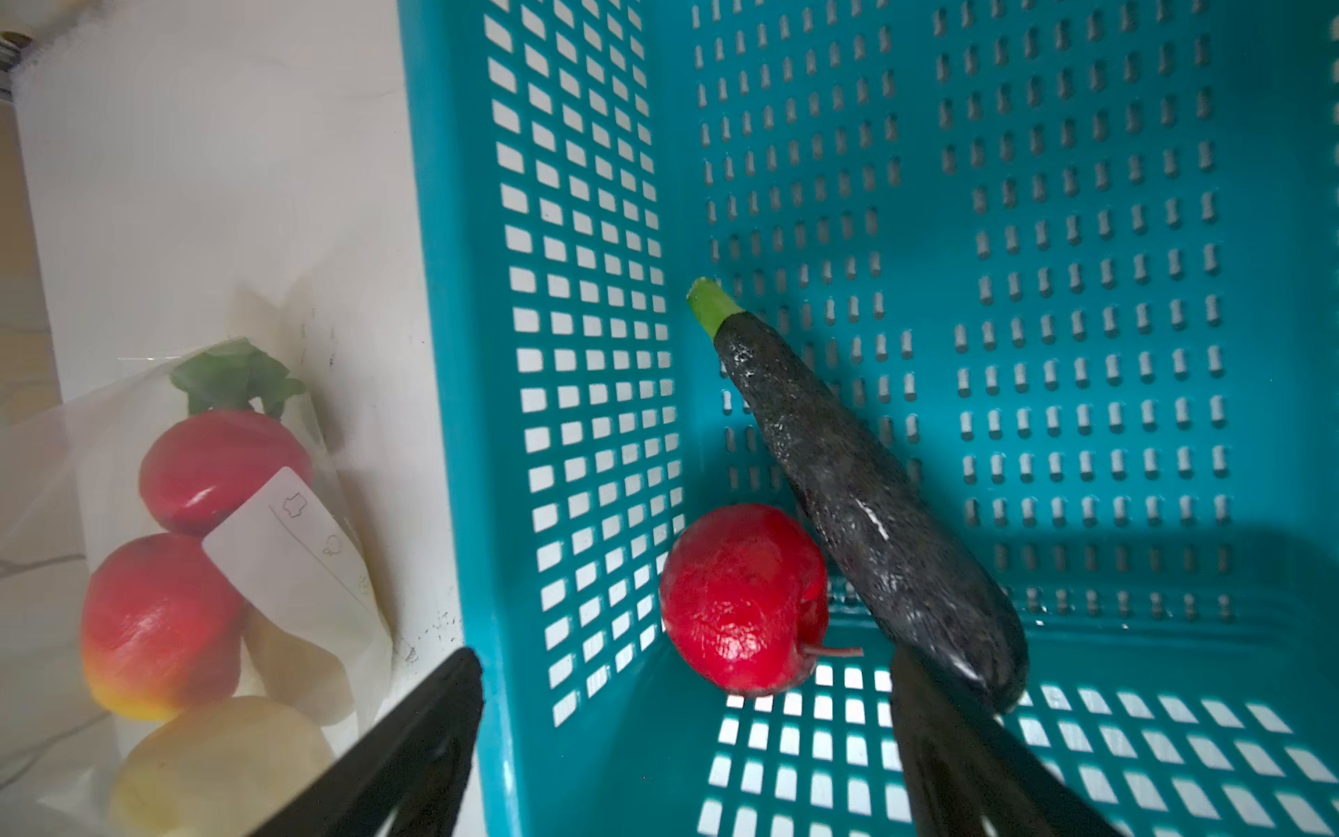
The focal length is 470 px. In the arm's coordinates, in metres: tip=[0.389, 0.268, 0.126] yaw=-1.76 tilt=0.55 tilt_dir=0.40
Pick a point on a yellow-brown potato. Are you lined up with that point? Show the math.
Yellow-brown potato: pixel (286, 652)
Going straight down, the gripper lands at: (742, 566)
Error right in the image ≈ -0.212 m
Error up in the image ≈ -0.057 m
Image right, in the arm's axes = (cos(yaw), sin(yaw)) = (cos(-1.76), sin(-1.76)) = (-0.188, -0.982)
Image up, in the arm's axes = (-sin(yaw), cos(yaw)) = (0.982, -0.188)
Move = error right · image right + error up · image up = -0.212 · (-0.188, -0.982) + (-0.057) · (0.982, -0.188) = (-0.016, 0.219) m
New position = tip + move = (0.389, 0.268) + (-0.016, 0.219) = (0.373, 0.487) m
Length of the move = √((-0.016)² + 0.219²) = 0.220 m
Lined up (within 0.02 m)? 0.220 ≥ 0.02, so no
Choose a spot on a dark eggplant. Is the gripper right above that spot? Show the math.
Dark eggplant: pixel (936, 602)
Going straight down, the gripper lands at: (742, 566)
Error right in the image ≈ 0.060 m
Error up in the image ≈ -0.009 m
Image right, in the arm's axes = (cos(yaw), sin(yaw)) = (cos(-1.76), sin(-1.76)) = (-0.188, -0.982)
Image up, in the arm's axes = (-sin(yaw), cos(yaw)) = (0.982, -0.188)
Move = error right · image right + error up · image up = 0.060 · (-0.188, -0.982) + (-0.009) · (0.982, -0.188) = (-0.020, -0.057) m
New position = tip + move = (0.389, 0.268) + (-0.020, -0.057) = (0.369, 0.211) m
Length of the move = √((-0.020)² + (-0.057)²) = 0.060 m
Lined up (within 0.02 m)? 0.060 ≥ 0.02, so no
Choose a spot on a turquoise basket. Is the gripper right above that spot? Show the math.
Turquoise basket: pixel (1011, 199)
Going straight down, the gripper lands at: (742, 566)
Error right in the image ≈ 0.087 m
Error up in the image ≈ 0.118 m
Image right, in the arm's axes = (cos(yaw), sin(yaw)) = (cos(-1.76), sin(-1.76)) = (-0.188, -0.982)
Image up, in the arm's axes = (-sin(yaw), cos(yaw)) = (0.982, -0.188)
Move = error right · image right + error up · image up = 0.087 · (-0.188, -0.982) + 0.118 · (0.982, -0.188) = (0.100, -0.108) m
New position = tip + move = (0.389, 0.268) + (0.100, -0.108) = (0.489, 0.160) m
Length of the move = √(0.100² + (-0.108)²) = 0.147 m
Lined up (within 0.02 m)? 0.147 ≥ 0.02, so no
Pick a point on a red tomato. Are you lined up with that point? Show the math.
Red tomato: pixel (220, 451)
Going straight down, the gripper lands at: (742, 566)
Error right in the image ≈ -0.251 m
Error up in the image ≈ 0.029 m
Image right, in the arm's axes = (cos(yaw), sin(yaw)) = (cos(-1.76), sin(-1.76)) = (-0.188, -0.982)
Image up, in the arm's axes = (-sin(yaw), cos(yaw)) = (0.982, -0.188)
Move = error right · image right + error up · image up = -0.251 · (-0.188, -0.982) + 0.029 · (0.982, -0.188) = (0.076, 0.241) m
New position = tip + move = (0.389, 0.268) + (0.076, 0.241) = (0.465, 0.509) m
Length of the move = √(0.076² + 0.241²) = 0.253 m
Lined up (within 0.02 m)? 0.253 ≥ 0.02, so no
